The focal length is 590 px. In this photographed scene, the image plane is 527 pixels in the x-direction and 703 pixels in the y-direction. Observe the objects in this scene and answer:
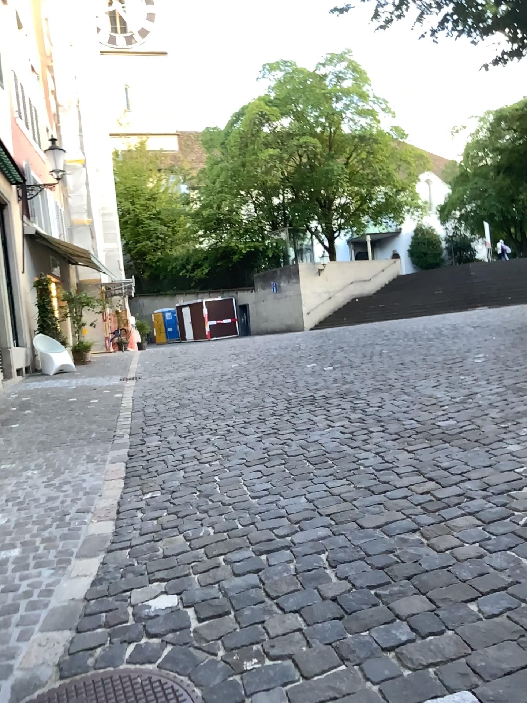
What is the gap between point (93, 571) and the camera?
2.89 meters

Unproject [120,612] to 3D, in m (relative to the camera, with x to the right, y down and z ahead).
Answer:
(-0.60, 1.13, 2.48)

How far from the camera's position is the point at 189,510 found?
3539mm

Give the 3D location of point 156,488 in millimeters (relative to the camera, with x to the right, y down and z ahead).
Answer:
(-731, 1000, 4055)

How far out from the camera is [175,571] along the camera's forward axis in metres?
2.77

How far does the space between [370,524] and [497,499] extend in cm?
68

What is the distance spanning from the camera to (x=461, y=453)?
12.7 ft

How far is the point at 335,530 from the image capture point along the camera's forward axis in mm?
2953

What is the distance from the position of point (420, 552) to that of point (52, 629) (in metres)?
1.60

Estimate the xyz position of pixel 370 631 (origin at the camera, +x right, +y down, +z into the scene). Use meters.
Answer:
(0.38, 1.02, 2.08)

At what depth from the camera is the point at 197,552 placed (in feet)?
9.64

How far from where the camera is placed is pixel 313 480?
377 cm

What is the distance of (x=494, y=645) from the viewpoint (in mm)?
1940

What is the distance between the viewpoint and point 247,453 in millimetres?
4645

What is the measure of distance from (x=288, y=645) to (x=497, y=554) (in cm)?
102
